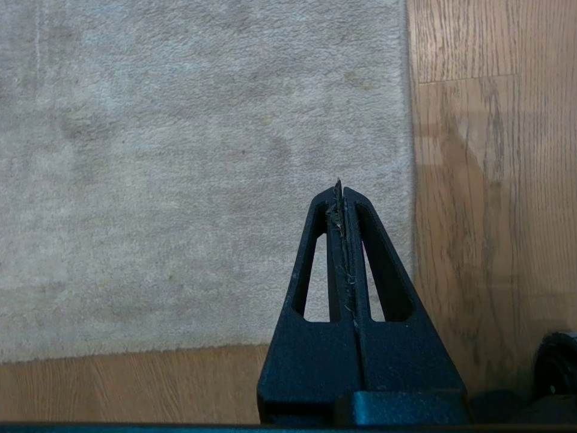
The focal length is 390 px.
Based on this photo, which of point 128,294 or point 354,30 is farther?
point 128,294

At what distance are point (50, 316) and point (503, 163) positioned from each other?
2.283ft

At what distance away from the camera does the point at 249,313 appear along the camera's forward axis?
56.2cm

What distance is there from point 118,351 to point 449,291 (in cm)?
50.1

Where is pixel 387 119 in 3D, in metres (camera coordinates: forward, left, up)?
(0.501, -0.129, 0.125)

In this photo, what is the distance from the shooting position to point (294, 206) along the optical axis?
1.745ft

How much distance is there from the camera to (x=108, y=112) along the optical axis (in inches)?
21.04

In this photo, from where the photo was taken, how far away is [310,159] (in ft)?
1.706

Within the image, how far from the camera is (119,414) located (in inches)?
24.55

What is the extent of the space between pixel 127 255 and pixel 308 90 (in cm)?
34.2

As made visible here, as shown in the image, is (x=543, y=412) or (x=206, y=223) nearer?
(x=543, y=412)

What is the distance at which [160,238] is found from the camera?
0.558 meters

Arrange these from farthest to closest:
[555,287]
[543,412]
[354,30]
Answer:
1. [555,287]
2. [354,30]
3. [543,412]

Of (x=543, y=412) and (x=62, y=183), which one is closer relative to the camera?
(x=543, y=412)

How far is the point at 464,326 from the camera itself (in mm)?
552

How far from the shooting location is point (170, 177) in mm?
542

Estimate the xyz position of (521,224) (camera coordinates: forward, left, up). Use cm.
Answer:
(52.0, -32.0, -1.1)

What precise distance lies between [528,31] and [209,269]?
1.713 ft

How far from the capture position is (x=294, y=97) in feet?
1.670

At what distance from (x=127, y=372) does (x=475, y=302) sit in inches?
21.17

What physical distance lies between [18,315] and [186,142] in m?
0.388

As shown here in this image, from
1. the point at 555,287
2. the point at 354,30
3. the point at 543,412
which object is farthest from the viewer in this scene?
the point at 555,287

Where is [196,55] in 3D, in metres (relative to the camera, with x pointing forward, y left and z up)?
(0.511, 0.118, 0.208)
